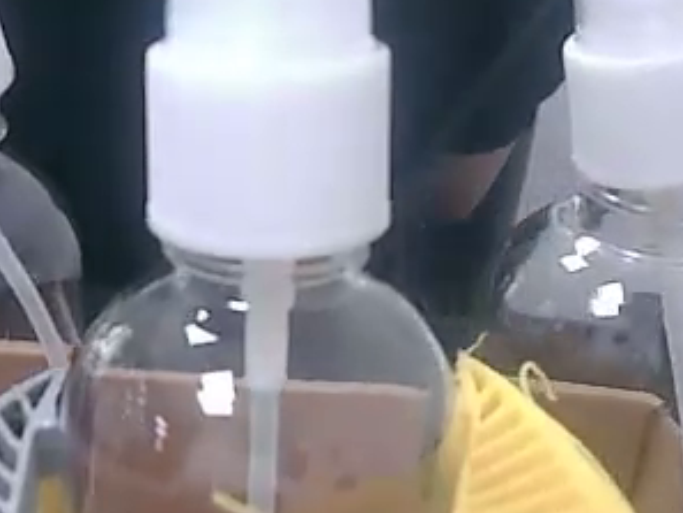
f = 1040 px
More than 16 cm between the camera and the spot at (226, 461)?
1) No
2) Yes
1
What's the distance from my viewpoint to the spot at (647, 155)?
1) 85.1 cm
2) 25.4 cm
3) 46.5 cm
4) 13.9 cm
4
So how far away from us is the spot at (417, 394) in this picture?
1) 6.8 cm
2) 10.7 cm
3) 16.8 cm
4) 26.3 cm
2
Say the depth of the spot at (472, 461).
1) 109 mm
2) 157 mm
1
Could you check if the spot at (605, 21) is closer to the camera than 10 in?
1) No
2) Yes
2
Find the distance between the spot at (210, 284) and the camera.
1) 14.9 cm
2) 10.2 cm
2
